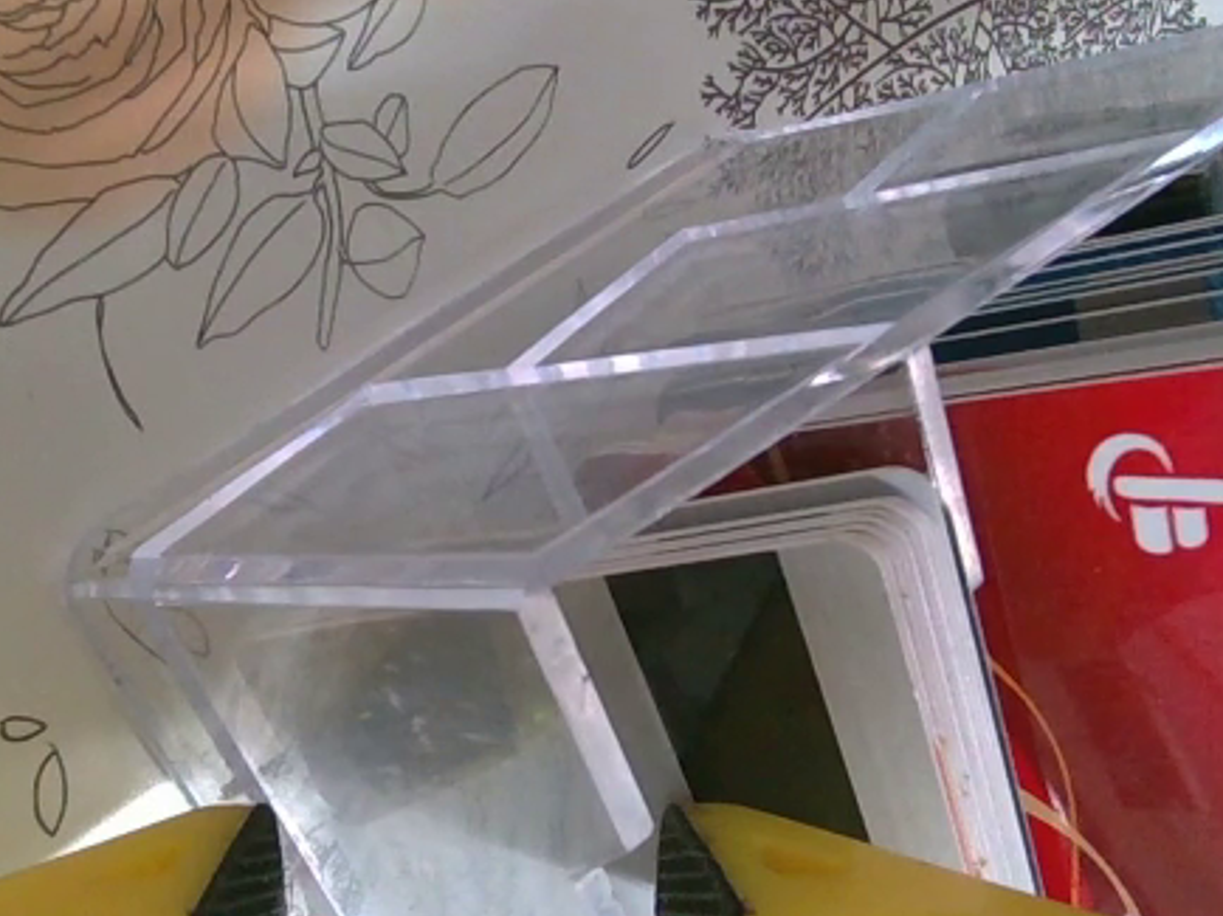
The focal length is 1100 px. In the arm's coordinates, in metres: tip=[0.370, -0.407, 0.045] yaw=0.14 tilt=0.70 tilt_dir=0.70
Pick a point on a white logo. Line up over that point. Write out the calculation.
White logo: at (1165, 494)
Spot straight below the gripper: (385, 800)
Error right in the picture ≈ 0.034 m
Error up in the picture ≈ 0.032 m
Picture right, in the arm's axes = (cos(yaw), sin(yaw)) = (cos(0.14), sin(0.14)) = (0.990, 0.140)
Picture up, in the arm's axes = (-sin(yaw), cos(yaw)) = (-0.140, 0.990)
Move = error right · picture right + error up · picture up = 0.034 · (0.990, 0.140) + 0.032 · (-0.140, 0.990) = (0.029, 0.036) m
New position = tip + move = (0.370, -0.407) + (0.029, 0.036) = (0.399, -0.371) m
Distance to move = √(0.029² + 0.036²) = 0.046 m
Lined up before moving (within 0.02 m)? 0.046 ≥ 0.02, so no
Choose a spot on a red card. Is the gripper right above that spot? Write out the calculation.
Red card: at (1201, 748)
Spot straight below the gripper: (385, 800)
Error right in the picture ≈ 0.042 m
Error up in the picture ≈ 0.011 m
Picture right, in the arm's axes = (cos(yaw), sin(yaw)) = (cos(0.14), sin(0.14)) = (0.990, 0.140)
Picture up, in the arm's axes = (-sin(yaw), cos(yaw)) = (-0.140, 0.990)
Move = error right · picture right + error up · picture up = 0.042 · (0.990, 0.140) + 0.011 · (-0.140, 0.990) = (0.040, 0.017) m
New position = tip + move = (0.370, -0.407) + (0.040, 0.017) = (0.410, -0.390) m
Distance to move = √(0.040² + 0.017²) = 0.043 m
Lined up (within 0.02 m)? 0.043 ≥ 0.02, so no
